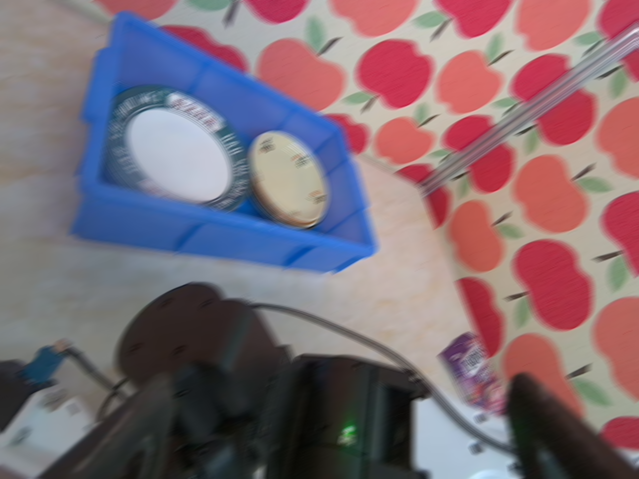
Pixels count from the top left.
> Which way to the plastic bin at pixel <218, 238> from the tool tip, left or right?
Left.
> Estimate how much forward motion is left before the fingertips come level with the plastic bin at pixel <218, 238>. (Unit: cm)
26.0 cm.
